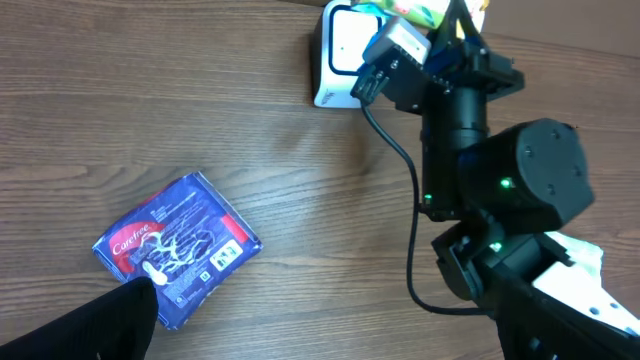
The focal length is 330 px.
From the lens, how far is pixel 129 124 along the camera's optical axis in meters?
0.402

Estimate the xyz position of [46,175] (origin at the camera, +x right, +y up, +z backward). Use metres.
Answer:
(-0.316, 0.006, -0.368)

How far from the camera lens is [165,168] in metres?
0.406

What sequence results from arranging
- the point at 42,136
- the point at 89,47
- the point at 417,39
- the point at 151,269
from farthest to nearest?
the point at 89,47
the point at 42,136
the point at 151,269
the point at 417,39

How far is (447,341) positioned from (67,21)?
67.5 cm

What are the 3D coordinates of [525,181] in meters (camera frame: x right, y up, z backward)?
(0.127, 0.000, -0.201)

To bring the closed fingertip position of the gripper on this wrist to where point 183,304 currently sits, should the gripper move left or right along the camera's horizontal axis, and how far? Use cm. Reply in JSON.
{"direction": "left", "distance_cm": 14.6}

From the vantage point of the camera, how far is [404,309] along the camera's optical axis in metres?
0.474

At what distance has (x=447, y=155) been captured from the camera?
27.8cm

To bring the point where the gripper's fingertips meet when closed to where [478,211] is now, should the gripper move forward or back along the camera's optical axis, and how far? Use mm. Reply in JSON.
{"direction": "forward", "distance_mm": 154}

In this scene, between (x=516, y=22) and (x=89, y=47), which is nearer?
(x=89, y=47)

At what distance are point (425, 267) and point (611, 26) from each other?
70.2 centimetres

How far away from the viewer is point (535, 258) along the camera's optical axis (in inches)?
10.21

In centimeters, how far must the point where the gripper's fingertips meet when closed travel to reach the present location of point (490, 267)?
21.0

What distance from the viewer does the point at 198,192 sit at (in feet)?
1.187

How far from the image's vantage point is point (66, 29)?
1.299 ft

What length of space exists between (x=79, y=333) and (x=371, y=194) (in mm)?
438

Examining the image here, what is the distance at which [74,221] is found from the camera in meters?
0.370

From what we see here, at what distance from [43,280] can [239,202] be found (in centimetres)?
22.6

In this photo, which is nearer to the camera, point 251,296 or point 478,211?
point 478,211

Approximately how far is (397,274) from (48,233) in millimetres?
442

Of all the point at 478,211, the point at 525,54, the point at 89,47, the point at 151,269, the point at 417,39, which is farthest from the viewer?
the point at 525,54

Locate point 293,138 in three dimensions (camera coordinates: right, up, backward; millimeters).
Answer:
(-41, 60, -461)

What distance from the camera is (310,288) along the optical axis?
0.438 metres

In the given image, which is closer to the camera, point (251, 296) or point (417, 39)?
point (417, 39)

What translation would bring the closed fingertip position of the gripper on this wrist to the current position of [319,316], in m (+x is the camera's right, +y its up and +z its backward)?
(-0.003, -0.149, -0.341)

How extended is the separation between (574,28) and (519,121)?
0.911 ft
